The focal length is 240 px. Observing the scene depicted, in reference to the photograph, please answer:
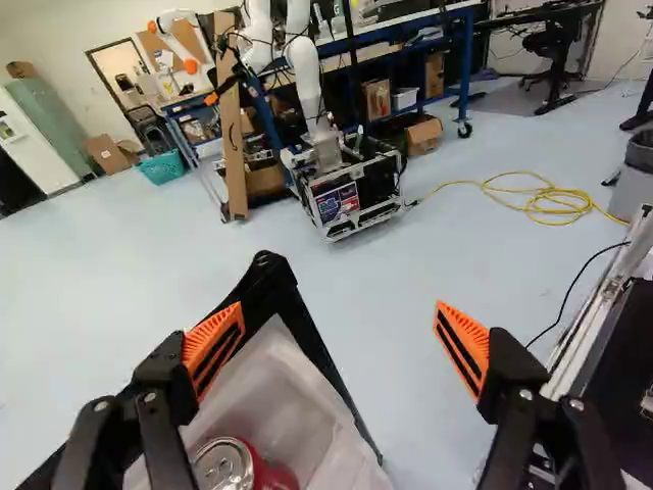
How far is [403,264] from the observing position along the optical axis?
1.323 metres

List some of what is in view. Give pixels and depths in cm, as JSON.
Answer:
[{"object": "floor", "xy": [399, 377], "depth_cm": 88.8}]

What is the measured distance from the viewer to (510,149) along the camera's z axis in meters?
2.015

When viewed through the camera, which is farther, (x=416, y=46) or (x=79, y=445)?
(x=416, y=46)

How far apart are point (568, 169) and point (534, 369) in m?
2.239

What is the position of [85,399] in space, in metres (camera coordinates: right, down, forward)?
(-1.143, 0.653, 1.064)

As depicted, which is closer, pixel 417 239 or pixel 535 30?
pixel 417 239

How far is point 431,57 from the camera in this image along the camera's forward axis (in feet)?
6.599

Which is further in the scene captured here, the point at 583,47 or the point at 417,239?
the point at 583,47

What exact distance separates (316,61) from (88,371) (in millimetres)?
1884

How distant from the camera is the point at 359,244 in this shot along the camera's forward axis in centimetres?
152.6

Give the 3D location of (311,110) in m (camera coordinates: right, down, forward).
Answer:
(-0.129, -0.741, 1.240)

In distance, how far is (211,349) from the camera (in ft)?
0.453

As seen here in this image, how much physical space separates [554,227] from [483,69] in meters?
3.960

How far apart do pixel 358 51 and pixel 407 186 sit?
1033 millimetres

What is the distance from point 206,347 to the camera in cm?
13.2

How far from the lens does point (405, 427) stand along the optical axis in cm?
76.9

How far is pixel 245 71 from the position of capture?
109.1 cm
